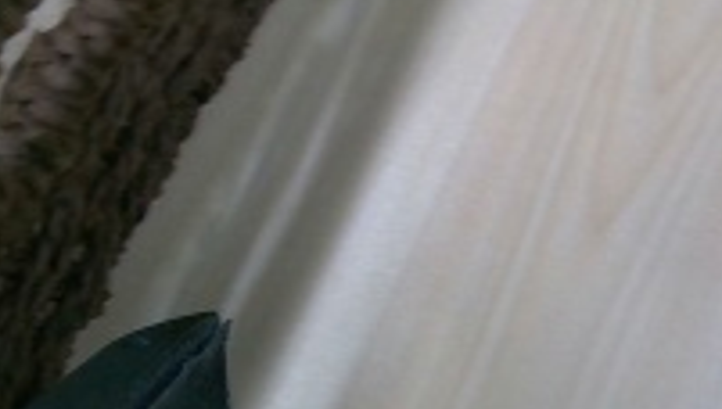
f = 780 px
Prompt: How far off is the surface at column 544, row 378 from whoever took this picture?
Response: Around 16.5cm.

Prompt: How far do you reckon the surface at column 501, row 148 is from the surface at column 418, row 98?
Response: Around 2.2cm.

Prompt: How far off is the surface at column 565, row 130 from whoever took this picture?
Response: Around 18.2cm.

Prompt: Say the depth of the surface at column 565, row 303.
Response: Around 17.0cm.

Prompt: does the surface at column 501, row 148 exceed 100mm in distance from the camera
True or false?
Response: True.

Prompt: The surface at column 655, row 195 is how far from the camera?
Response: Around 17.9cm.

